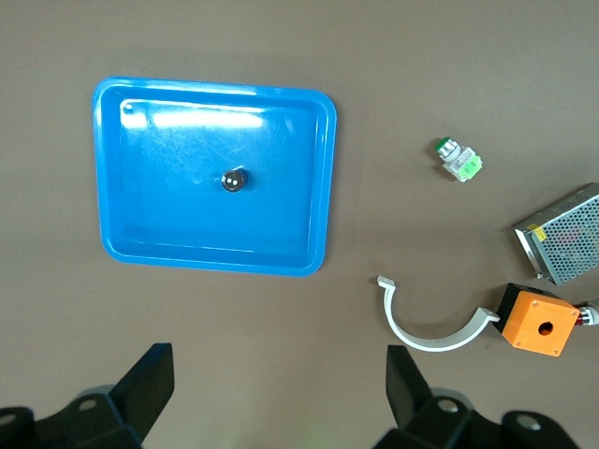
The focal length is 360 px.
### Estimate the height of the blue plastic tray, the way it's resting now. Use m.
0.029 meters

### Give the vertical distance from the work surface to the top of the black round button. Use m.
0.044 meters

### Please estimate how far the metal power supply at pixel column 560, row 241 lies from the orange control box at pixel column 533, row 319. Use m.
0.116 meters

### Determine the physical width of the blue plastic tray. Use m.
0.331 meters

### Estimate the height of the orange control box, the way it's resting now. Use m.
0.065 meters

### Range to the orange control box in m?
0.511 meters

